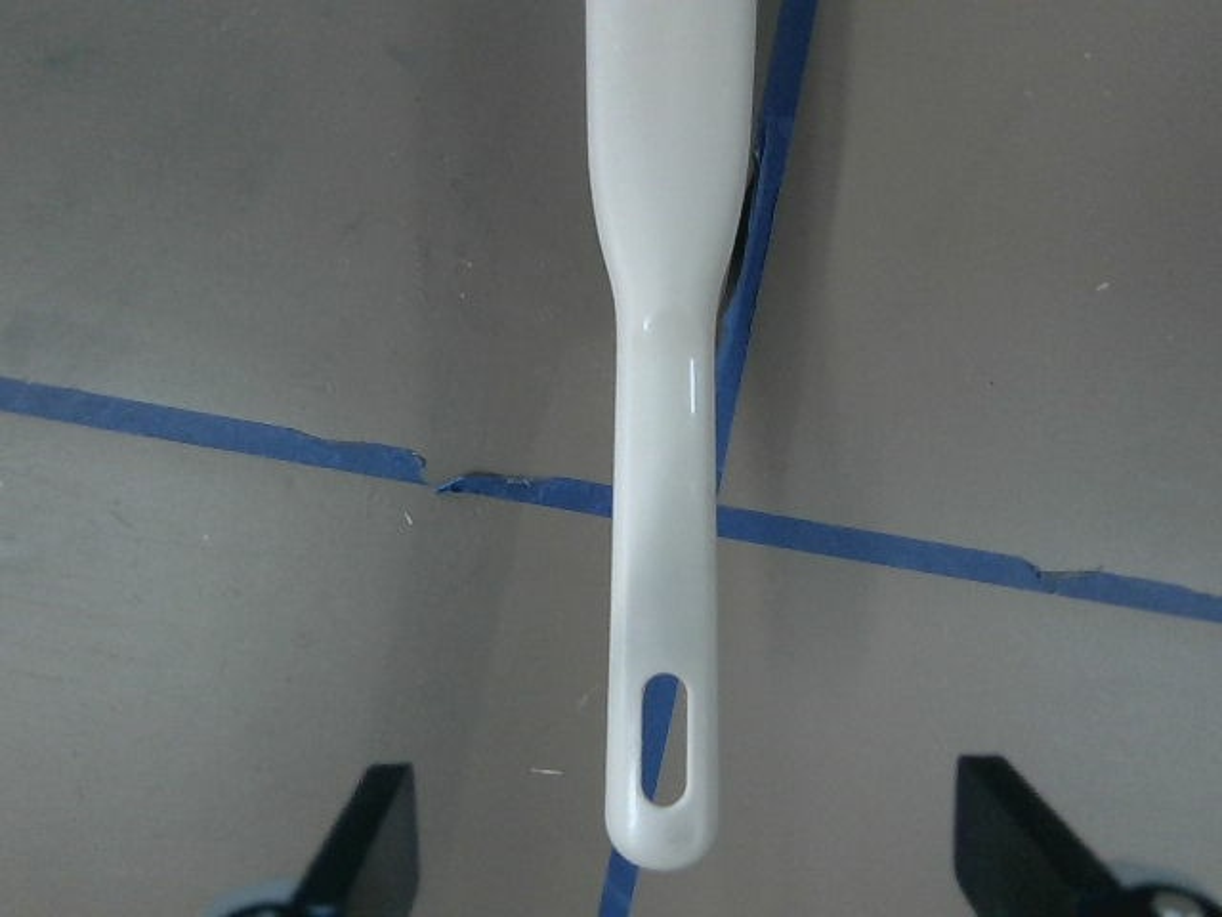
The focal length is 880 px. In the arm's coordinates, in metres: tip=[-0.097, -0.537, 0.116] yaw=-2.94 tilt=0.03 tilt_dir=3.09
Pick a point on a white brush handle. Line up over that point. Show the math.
White brush handle: at (669, 62)
Spot straight below the gripper: (645, 611)
Gap right in the image ≈ 0.004 m
Gap up in the image ≈ 0.142 m
Image right, in the arm's axes = (cos(yaw), sin(yaw)) = (cos(-2.94), sin(-2.94)) = (-0.980, -0.200)
Image up, in the arm's axes = (-sin(yaw), cos(yaw)) = (0.200, -0.980)
Move = gap right × image right + gap up × image up = 0.004 × (-0.980, -0.200) + 0.142 × (0.200, -0.980) = (0.024, -0.140) m
Goal = tip + move = (-0.097, -0.537) + (0.024, -0.140) = (-0.073, -0.677) m
Length of the move = √(0.024² + (-0.140)²) = 0.142 m
Already lined up (within 0.02 m)? 0.142 ≥ 0.02, so no
